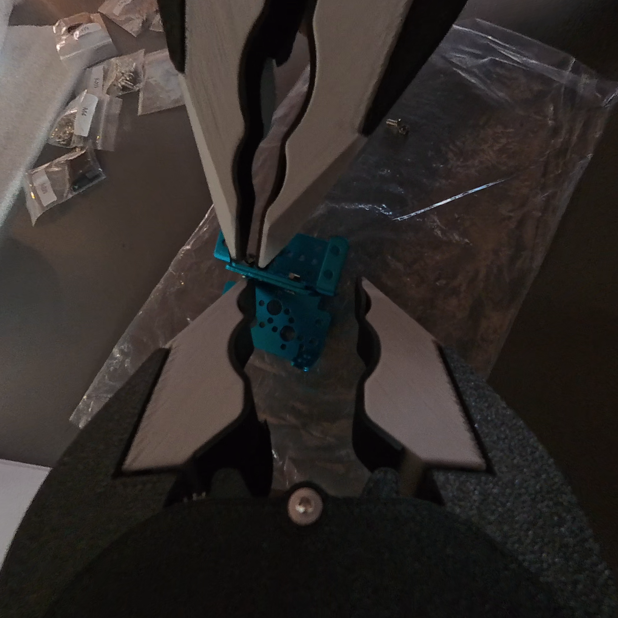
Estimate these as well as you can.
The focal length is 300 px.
Measured point to point, the blue perforated metal bracket assembly seen at <288, 323> and the loose screw seen at <397, 127> are 0.132 m apart.
The distance between the camera and the blue perforated metal bracket assembly seen at <288, 323> comes out to 0.147 m.
Judging by eye, point <103, 312> is 0.182 m from the camera.
The loose screw seen at <397, 127> has a depth from the camera of 0.177 m.
Comparing how far point <480, 54> and point <102, 426> are from the camera, the farther is point <480, 54>.
Seen from the camera, point <174, 340> lies at a depth of 0.098 m.
